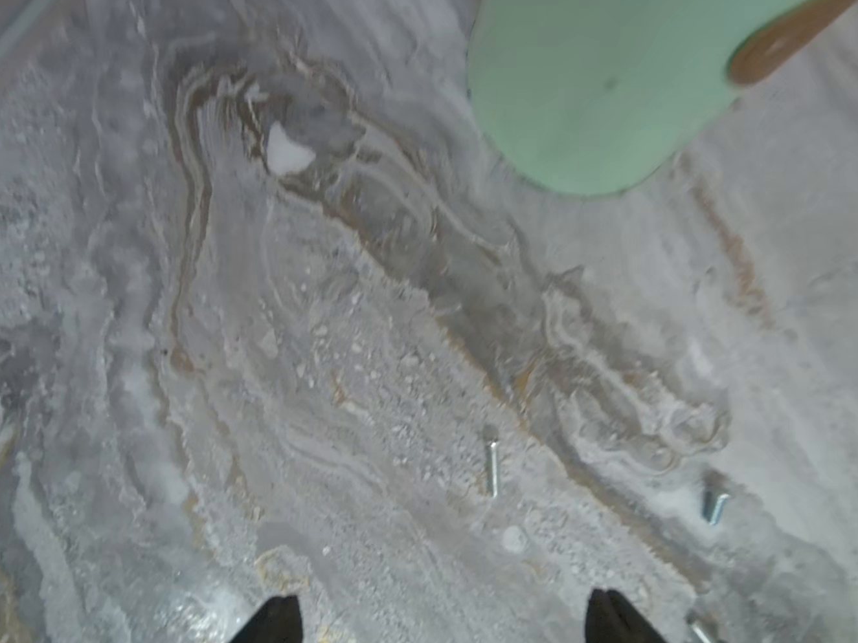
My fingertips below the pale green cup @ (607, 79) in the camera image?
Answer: Yes
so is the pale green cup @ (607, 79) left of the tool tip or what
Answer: No
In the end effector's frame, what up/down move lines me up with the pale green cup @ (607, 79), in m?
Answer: Up: 0.100 metres
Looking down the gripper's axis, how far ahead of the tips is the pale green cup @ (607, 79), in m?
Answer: 0.094 metres
